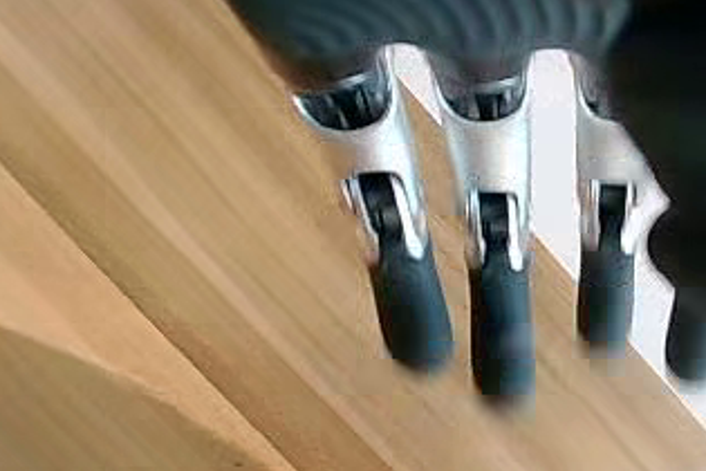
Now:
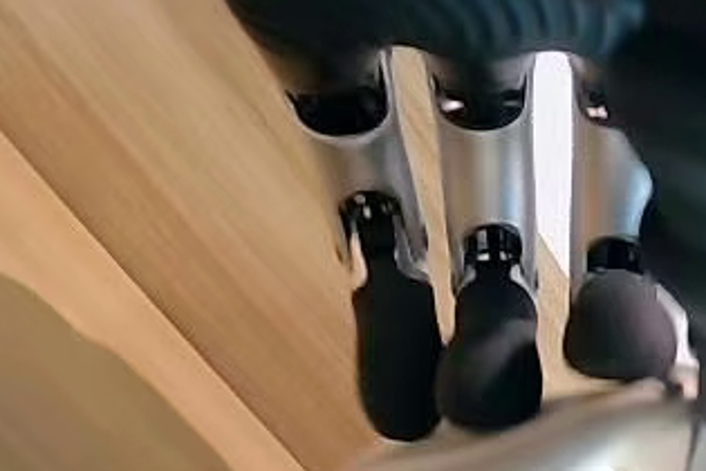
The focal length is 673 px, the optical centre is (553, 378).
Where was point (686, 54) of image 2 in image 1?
on the gripper
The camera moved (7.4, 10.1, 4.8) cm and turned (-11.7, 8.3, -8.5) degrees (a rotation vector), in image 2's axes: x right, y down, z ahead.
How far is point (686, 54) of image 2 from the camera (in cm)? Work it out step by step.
In image 1: it moves with the camera, so can't triangulate
Estimated depth ≈ 5.3 cm
